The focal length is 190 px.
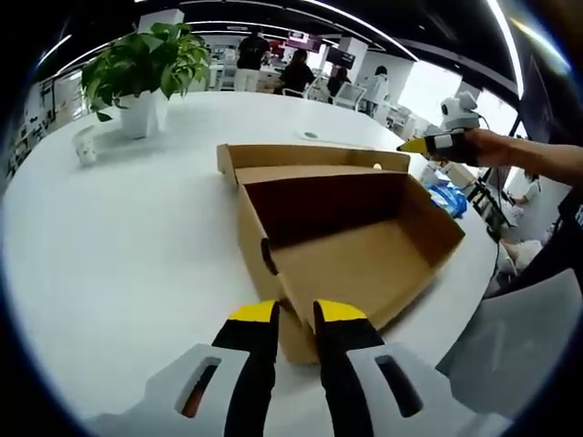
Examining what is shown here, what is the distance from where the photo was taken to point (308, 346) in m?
0.10

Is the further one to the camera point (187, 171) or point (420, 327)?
point (187, 171)

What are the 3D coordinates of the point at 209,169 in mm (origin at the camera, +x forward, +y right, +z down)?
(308, -157, -84)

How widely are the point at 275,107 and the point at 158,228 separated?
66.1cm

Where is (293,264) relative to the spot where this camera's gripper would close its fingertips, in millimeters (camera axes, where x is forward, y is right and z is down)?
(88, -3, 3)

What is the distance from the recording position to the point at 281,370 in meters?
0.14

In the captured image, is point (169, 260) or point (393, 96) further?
point (393, 96)

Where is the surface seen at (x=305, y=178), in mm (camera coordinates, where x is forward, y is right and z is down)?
(203, 7, -41)

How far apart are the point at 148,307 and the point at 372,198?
0.32 m

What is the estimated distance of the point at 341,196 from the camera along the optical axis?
0.794 ft

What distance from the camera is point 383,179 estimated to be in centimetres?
26.7

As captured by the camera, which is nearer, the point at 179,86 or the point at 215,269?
the point at 215,269

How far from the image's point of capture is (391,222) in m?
0.32

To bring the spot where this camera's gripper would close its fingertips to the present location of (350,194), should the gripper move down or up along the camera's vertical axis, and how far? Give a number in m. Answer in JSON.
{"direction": "up", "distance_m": 0.081}

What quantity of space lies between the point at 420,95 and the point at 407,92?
38.9 cm

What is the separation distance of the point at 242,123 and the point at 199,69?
21.3 cm

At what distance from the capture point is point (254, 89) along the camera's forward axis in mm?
2303

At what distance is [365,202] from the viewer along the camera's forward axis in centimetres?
27.4

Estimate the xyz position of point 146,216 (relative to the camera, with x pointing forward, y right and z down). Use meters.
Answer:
(0.207, -0.214, -0.001)

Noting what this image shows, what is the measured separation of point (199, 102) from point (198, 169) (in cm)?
52.2

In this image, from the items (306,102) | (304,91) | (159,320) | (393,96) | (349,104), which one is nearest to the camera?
(159,320)

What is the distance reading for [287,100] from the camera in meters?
0.83

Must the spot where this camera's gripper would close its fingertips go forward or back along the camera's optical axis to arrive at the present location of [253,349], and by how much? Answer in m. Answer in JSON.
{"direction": "back", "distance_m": 0.061}

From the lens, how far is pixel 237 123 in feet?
1.57

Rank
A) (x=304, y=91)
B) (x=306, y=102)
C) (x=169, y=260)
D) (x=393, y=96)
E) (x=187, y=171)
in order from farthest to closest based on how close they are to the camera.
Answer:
(x=393, y=96), (x=304, y=91), (x=306, y=102), (x=187, y=171), (x=169, y=260)

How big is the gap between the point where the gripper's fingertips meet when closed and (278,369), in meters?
0.09

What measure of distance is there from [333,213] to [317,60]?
188.74 inches
